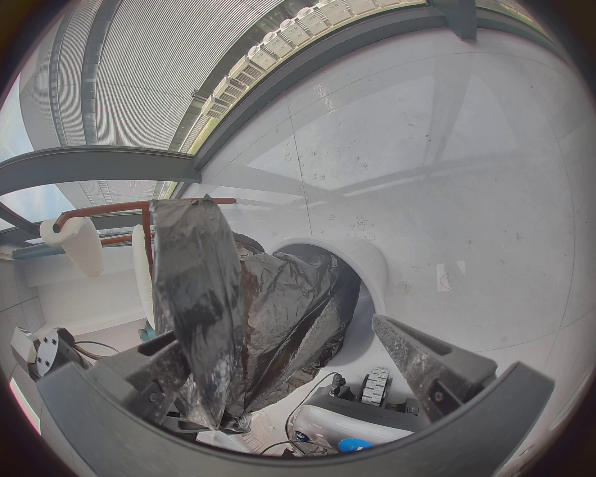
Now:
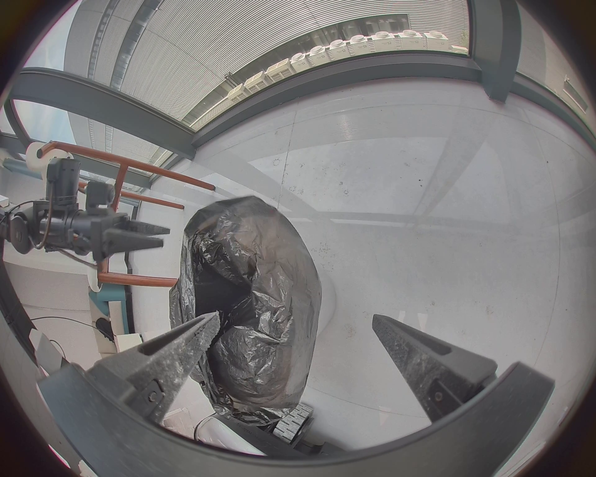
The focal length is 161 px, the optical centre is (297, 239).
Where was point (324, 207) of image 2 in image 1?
[349, 184]
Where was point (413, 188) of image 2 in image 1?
[423, 144]
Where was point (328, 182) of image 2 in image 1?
[345, 161]
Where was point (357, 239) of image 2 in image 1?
[388, 204]
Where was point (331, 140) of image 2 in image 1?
[334, 121]
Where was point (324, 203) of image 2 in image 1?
[348, 181]
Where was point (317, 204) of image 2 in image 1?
[341, 184]
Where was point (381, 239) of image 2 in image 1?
[410, 198]
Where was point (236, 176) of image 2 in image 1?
[252, 182]
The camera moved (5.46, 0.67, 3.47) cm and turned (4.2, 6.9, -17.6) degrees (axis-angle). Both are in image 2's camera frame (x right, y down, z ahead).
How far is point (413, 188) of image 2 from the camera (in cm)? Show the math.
Same point in image 1: (423, 144)
Lens distortion: too large to triangulate
Estimated depth ≈ 29.2 cm
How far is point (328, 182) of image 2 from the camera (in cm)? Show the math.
Same point in image 1: (345, 161)
Lens distortion: too large to triangulate
Estimated depth ≈ 39.5 cm
